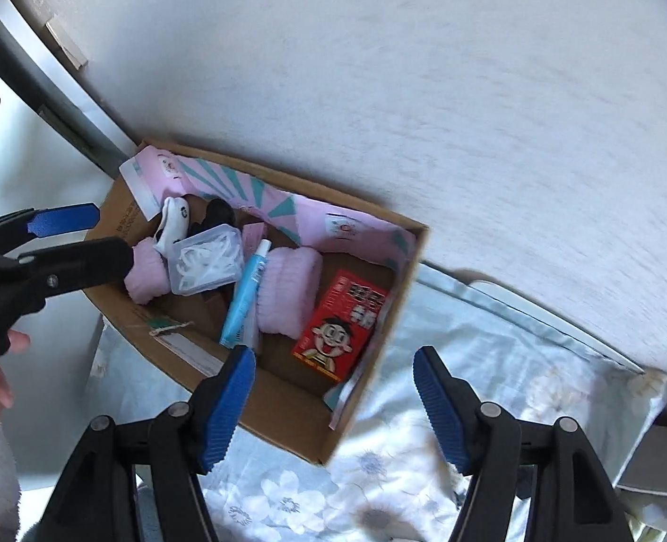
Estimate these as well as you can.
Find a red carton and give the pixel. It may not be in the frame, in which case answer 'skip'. (340,327)
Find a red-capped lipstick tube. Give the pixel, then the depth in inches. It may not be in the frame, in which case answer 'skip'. skip
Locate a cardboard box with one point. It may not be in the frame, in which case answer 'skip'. (284,432)
